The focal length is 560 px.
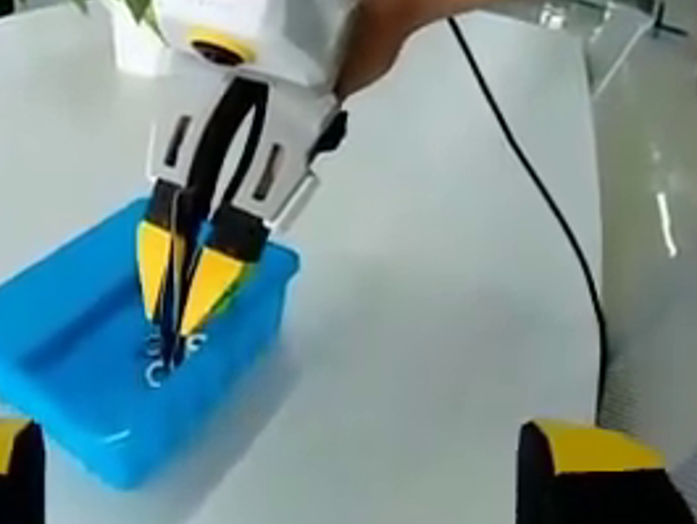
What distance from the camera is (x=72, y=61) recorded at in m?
0.733

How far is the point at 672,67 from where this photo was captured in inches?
172.59

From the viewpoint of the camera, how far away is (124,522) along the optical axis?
22.4 cm

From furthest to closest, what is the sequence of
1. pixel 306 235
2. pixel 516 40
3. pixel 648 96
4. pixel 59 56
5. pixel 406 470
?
pixel 648 96, pixel 516 40, pixel 59 56, pixel 306 235, pixel 406 470

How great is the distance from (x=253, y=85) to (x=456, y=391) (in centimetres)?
21.2

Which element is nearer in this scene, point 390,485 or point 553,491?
point 553,491

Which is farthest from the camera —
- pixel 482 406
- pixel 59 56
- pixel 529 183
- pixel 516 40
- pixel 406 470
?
pixel 516 40

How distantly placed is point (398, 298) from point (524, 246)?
149 millimetres

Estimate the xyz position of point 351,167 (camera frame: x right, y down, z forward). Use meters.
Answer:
(0.003, -0.095, 0.557)

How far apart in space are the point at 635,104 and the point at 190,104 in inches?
154.96

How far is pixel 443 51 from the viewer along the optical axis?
103.9 cm

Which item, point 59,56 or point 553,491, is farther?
point 59,56

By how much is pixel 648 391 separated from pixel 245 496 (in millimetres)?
259

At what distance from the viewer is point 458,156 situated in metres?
0.619

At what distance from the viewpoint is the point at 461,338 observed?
37.0cm

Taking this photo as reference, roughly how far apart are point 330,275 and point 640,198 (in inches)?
98.06

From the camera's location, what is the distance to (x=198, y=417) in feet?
0.912

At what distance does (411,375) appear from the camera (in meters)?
0.335

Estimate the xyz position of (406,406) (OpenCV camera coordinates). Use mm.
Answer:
(35, 84, 315)

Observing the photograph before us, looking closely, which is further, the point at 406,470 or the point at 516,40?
the point at 516,40

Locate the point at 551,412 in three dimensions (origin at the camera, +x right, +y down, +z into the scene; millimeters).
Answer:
(127, 95, 322)

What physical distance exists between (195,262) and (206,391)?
0.070 meters

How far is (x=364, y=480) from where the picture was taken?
26.9 cm
